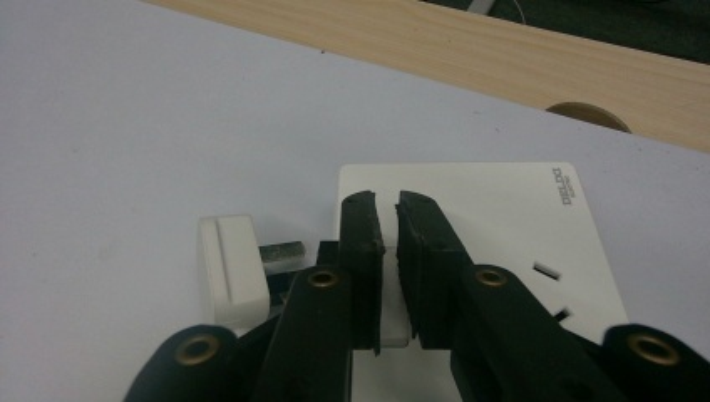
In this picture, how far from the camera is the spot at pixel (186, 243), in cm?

14.8

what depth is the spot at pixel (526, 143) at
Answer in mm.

164

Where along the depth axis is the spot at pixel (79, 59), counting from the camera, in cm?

21.4

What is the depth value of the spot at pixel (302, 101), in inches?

7.3

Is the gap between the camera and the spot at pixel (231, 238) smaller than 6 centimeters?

No

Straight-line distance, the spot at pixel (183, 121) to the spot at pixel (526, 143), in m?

0.166

